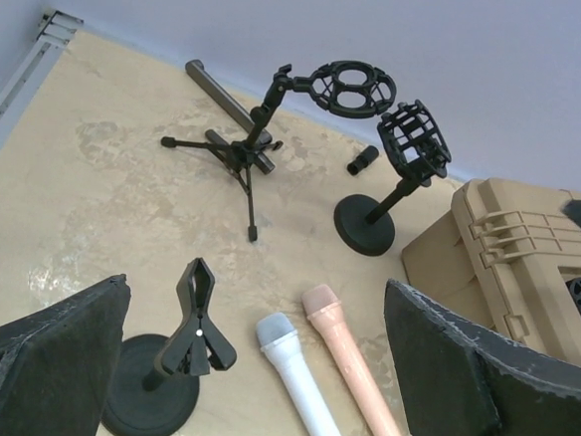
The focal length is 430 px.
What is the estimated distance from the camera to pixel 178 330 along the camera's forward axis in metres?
0.284

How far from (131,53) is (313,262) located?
0.448 m

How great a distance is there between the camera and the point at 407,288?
13.0 centimetres

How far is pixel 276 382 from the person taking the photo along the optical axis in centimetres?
51.8

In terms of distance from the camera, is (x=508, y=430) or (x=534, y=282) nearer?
(x=508, y=430)

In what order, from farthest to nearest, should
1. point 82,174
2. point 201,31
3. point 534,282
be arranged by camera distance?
point 201,31, point 82,174, point 534,282

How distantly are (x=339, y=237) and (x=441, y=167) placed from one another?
21.1cm

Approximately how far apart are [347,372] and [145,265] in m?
0.286

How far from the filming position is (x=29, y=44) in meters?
0.638

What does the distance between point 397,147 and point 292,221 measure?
0.676 ft

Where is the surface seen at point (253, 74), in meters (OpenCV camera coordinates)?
(-0.067, -0.254, 0.752)

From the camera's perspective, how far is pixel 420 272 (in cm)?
65.6

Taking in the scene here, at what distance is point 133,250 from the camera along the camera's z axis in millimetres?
524

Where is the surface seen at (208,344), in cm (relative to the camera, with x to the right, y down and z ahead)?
(-5.5, 8.4, 28.3)

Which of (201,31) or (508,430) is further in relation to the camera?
(201,31)

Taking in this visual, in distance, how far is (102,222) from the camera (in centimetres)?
52.5

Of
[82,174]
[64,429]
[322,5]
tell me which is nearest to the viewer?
[64,429]

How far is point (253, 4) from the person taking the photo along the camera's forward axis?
0.650m

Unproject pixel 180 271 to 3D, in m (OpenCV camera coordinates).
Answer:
(-0.139, 0.067, 0.536)

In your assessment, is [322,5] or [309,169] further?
[309,169]

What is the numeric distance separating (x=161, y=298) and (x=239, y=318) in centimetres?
9.9

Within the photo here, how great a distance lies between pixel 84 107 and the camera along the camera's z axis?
1.961 feet

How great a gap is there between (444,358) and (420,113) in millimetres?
481
